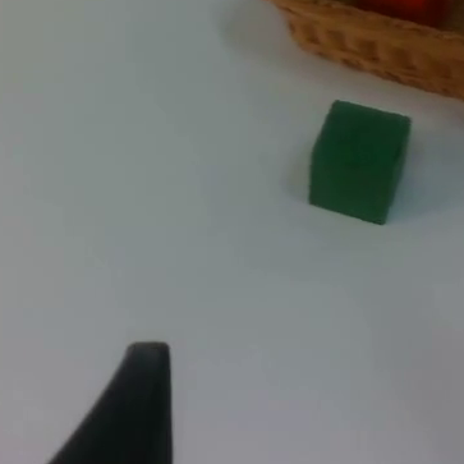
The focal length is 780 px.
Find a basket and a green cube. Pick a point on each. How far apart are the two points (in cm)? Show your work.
Basket: pixel (416, 64), depth ≈ 52.5 cm
Green cube: pixel (361, 160), depth ≈ 45.2 cm
Offset in the image plane ≈ 8.4 cm
Depth offset = 52.5 - 45.2 = 7.3 cm
Straight-line distance = √(offset in the image plane² + depth offset²) = √(8.4² + 7.3²) = 11.1 cm
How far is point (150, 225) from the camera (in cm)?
49.4
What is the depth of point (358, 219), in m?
0.485
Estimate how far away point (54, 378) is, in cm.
43.1
